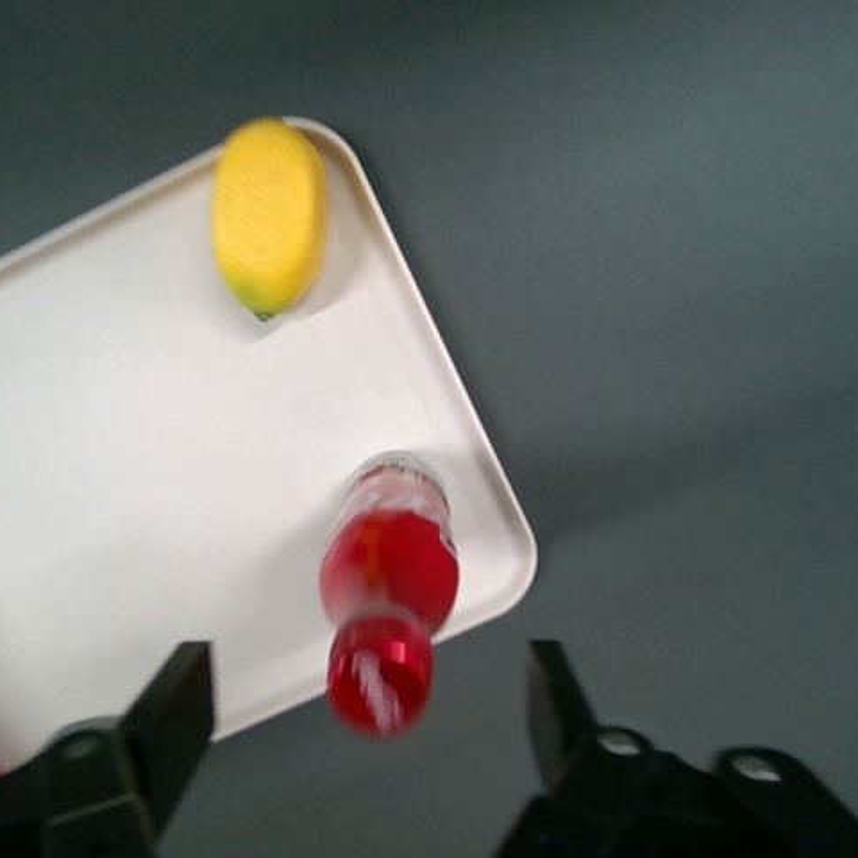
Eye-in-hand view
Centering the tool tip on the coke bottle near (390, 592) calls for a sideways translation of 0.5 cm right.
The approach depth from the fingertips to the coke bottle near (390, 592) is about 5.8 cm.
